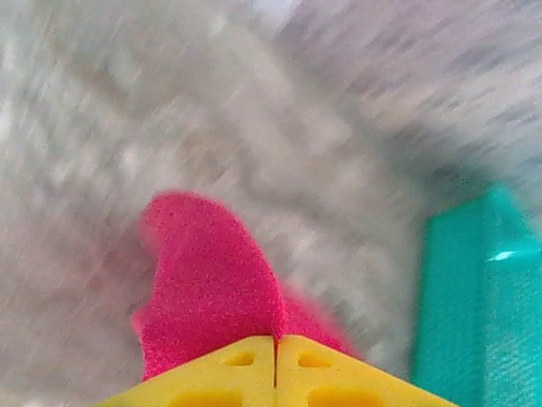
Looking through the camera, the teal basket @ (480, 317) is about 58.3cm away.
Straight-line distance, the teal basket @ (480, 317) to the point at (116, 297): 43.9cm.
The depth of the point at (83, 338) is 31.6cm.
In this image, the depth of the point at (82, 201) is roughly 32.3cm.
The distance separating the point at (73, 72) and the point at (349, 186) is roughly 33.9cm.
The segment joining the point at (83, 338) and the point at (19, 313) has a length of 4.6cm.
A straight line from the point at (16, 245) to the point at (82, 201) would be 5.0cm long.
